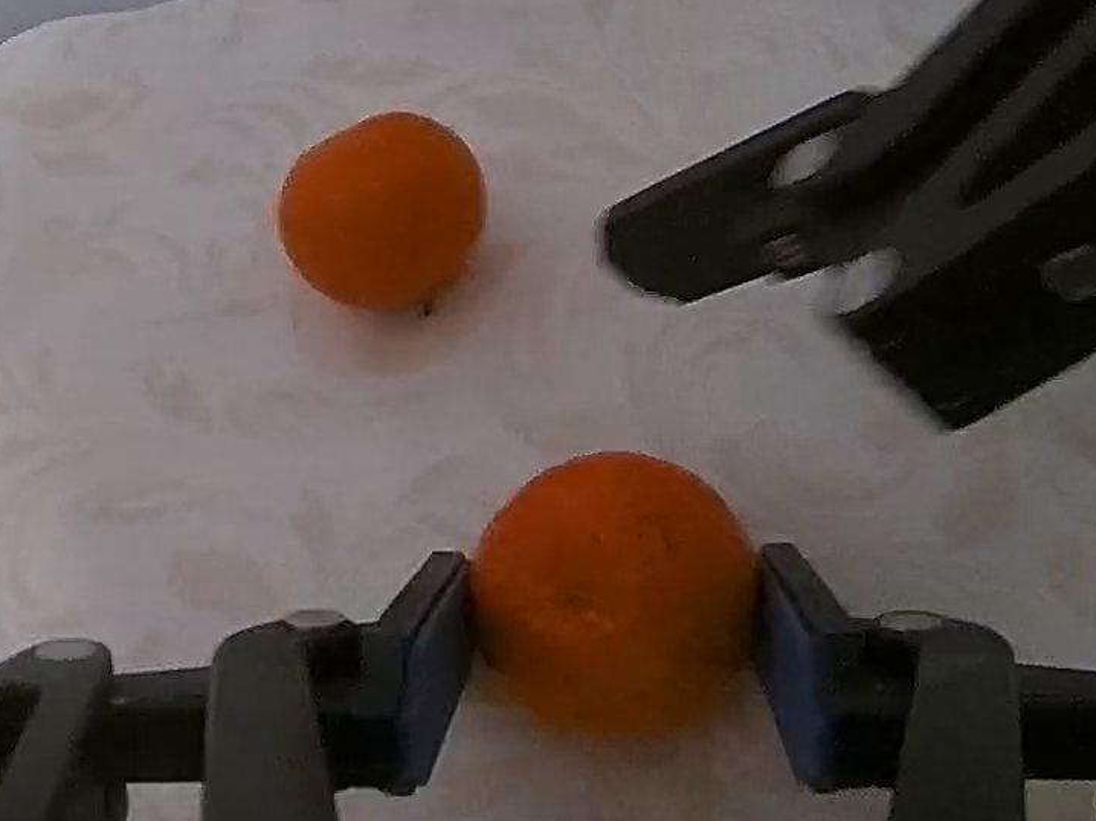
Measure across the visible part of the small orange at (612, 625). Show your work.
True size ≈ 3.5 cm
Edges: (612, 452), (612, 740)
Size in pixels = 740 - 452 = 288 px
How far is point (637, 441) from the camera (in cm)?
17.6
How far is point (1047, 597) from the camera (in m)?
0.155
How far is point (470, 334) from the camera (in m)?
0.190
